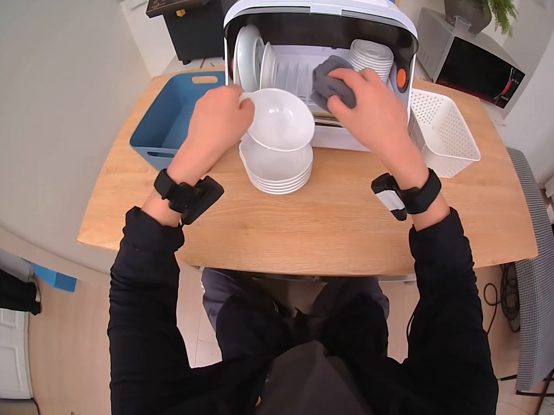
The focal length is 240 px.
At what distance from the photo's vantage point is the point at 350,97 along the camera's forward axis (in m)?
0.264

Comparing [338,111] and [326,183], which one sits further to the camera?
[326,183]

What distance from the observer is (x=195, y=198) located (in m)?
0.282

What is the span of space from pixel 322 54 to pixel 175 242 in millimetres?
547

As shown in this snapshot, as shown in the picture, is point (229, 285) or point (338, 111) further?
point (229, 285)

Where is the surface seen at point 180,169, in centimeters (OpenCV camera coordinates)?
(-10.8, -4.3, 24.8)

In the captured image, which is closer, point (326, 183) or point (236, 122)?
point (236, 122)

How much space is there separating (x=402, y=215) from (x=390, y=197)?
4.6cm

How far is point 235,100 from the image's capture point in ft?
0.874

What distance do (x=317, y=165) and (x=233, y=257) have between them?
0.793 feet

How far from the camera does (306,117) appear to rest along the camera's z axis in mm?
341

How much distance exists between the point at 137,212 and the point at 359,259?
0.342 metres

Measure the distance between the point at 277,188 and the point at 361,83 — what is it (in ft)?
0.726

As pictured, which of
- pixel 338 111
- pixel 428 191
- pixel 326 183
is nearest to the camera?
pixel 428 191

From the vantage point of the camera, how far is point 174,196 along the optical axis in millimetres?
245

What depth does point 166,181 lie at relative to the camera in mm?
242

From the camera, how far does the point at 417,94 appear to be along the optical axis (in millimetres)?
436

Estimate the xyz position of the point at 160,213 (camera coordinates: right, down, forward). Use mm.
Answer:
(-132, 7, 246)

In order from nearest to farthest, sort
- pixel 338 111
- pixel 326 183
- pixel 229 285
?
pixel 338 111 < pixel 326 183 < pixel 229 285

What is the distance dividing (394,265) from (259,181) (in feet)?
0.919

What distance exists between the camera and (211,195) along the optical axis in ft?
1.009

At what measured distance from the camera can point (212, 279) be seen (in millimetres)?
694

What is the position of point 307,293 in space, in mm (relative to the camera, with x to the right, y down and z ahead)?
(143, 405, 1052)
